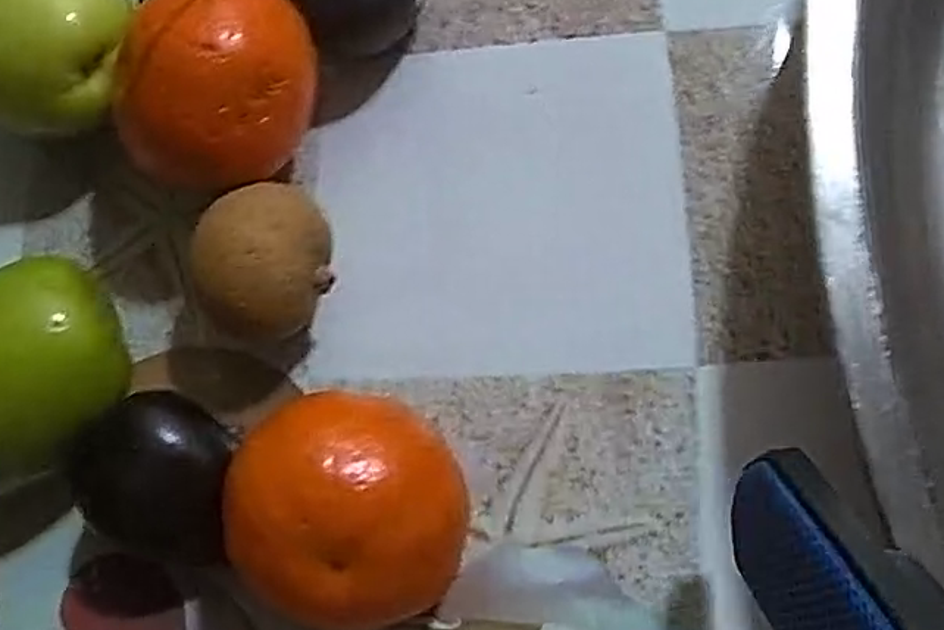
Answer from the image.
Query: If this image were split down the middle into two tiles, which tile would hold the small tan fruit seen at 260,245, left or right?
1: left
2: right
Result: 1: left
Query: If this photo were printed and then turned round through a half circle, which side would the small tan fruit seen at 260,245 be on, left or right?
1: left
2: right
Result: 2: right
